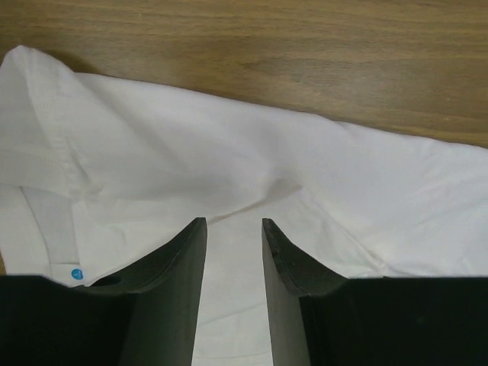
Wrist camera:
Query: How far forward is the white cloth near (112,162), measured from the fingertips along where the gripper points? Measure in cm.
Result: Around 5.0cm to go.
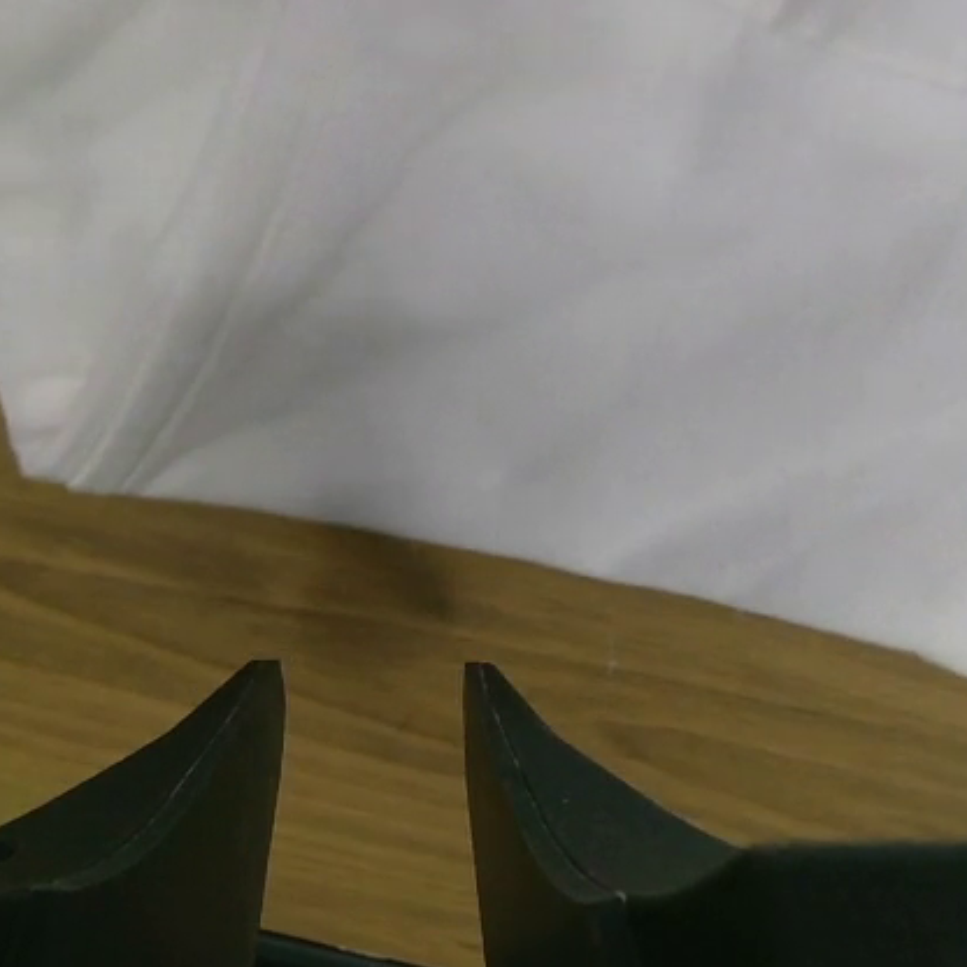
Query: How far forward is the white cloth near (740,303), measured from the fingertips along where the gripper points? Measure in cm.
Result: Around 2.1cm to go.
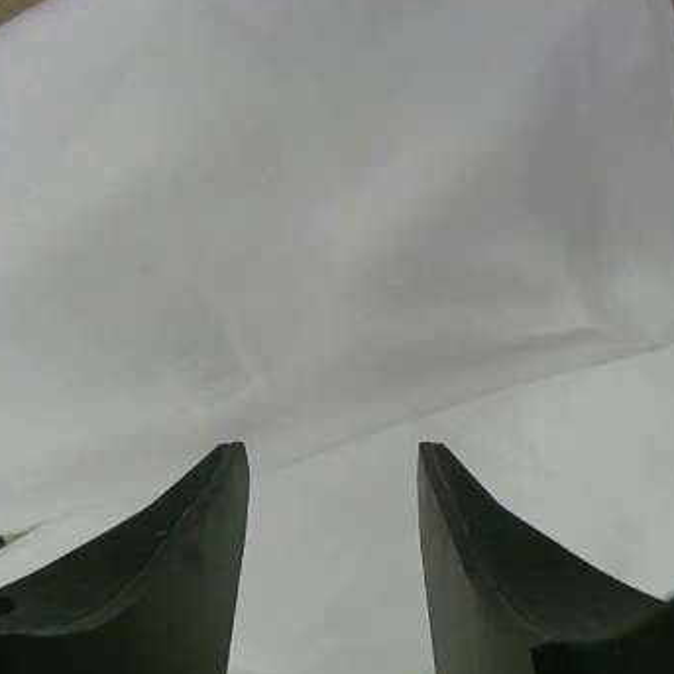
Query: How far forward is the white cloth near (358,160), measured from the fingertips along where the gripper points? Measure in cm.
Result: Around 8.0cm to go.
